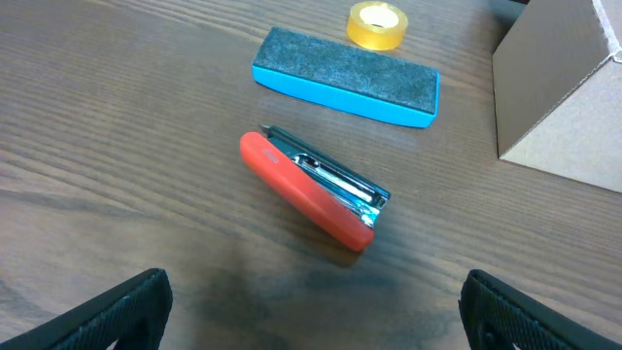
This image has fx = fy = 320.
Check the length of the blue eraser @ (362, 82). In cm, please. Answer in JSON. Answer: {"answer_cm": 14.3}
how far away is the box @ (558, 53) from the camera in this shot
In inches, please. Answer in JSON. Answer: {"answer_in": 8.1}
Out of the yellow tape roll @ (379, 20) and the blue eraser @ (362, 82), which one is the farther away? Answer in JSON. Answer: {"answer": "yellow tape roll"}
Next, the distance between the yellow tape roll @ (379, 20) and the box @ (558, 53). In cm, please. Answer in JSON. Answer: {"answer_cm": 15.3}
